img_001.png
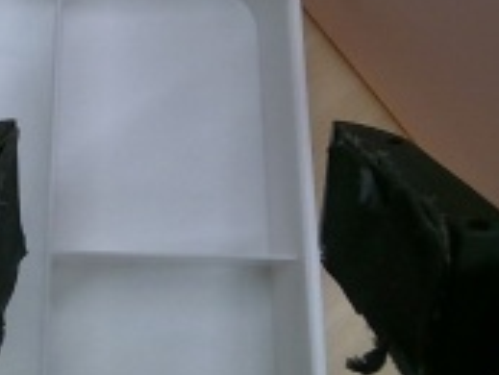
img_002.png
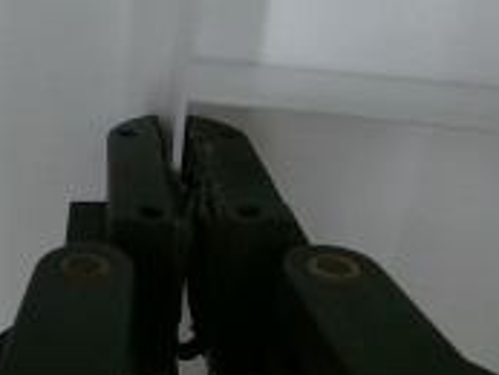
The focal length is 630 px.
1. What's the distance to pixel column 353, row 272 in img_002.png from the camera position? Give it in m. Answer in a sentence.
It's 0.074 metres away.
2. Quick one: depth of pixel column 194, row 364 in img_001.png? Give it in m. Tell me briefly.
Roughly 0.204 metres from the viewpoint.
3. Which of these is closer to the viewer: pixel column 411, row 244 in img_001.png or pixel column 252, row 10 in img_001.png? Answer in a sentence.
Pretty sure it's pixel column 411, row 244 in img_001.png.
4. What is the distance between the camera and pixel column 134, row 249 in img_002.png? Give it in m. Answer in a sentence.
That's 0.076 metres.
